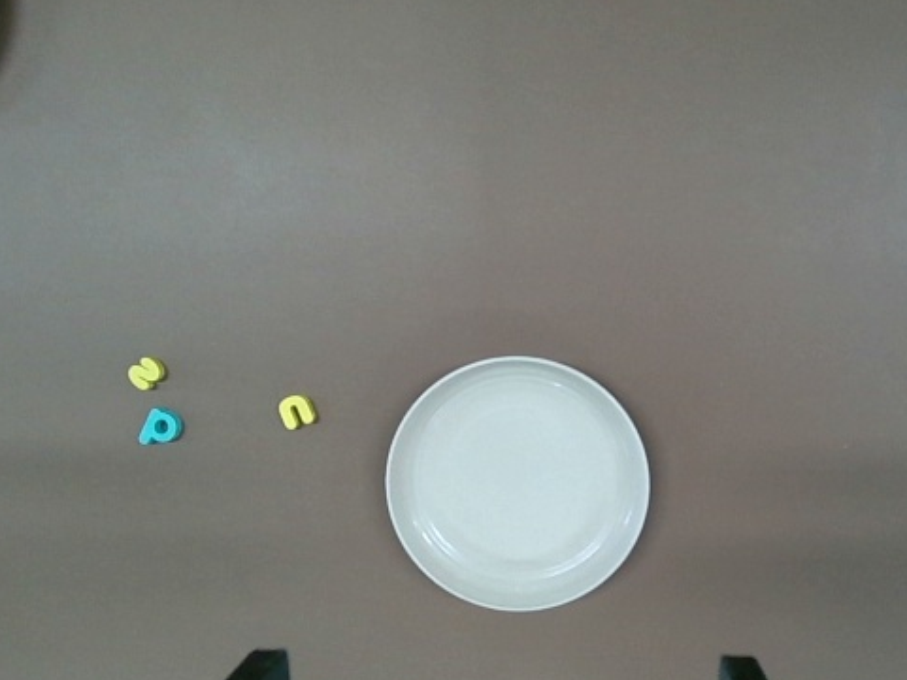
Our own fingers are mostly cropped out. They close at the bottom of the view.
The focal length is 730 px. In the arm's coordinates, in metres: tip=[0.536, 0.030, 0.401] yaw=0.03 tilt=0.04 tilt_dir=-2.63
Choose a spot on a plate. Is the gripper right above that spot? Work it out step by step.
Plate: pixel (519, 477)
Going straight down, the gripper lands at: (558, 414)
Gap right in the picture: about -0.030 m
Gap up in the picture: about -0.049 m
Picture right, in the arm's axes = (cos(yaw), sin(yaw)) = (cos(0.03), sin(0.03)) = (1.000, 0.030)
Picture up, in the arm's axes = (-sin(yaw), cos(yaw)) = (-0.030, 1.000)
Move = gap right * picture right + gap up * picture up = -0.030 * (1.000, 0.030) + (-0.049) * (-0.030, 1.000) = (-0.029, -0.050) m
Target = tip + move = (0.536, 0.030) + (-0.029, -0.050) = (0.507, -0.020) m
Length of the move = sqrt((-0.029)^2 + (-0.050)^2) = 0.058 m
Lined up (within 0.02 m)? 0.058 >= 0.02, so no
